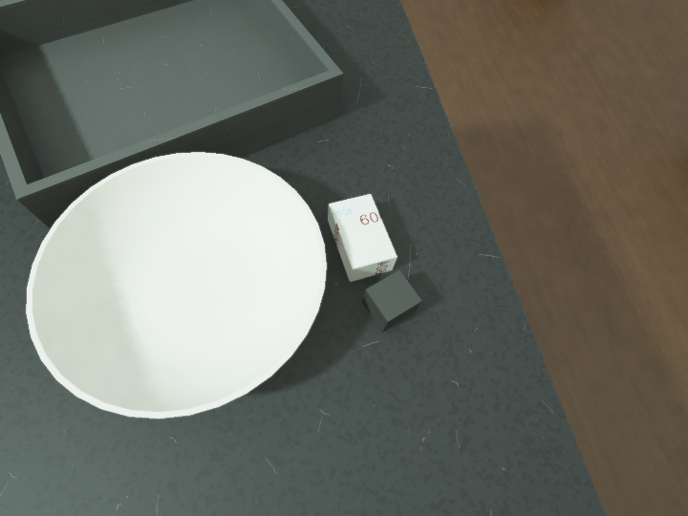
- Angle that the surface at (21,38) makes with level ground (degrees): 90
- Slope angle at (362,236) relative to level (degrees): 0
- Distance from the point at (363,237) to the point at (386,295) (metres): 0.04
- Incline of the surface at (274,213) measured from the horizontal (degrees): 49
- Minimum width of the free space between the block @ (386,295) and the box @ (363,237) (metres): 0.01
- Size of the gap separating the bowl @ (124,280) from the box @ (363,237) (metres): 0.02
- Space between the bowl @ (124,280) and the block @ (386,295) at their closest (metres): 0.03
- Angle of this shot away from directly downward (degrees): 26
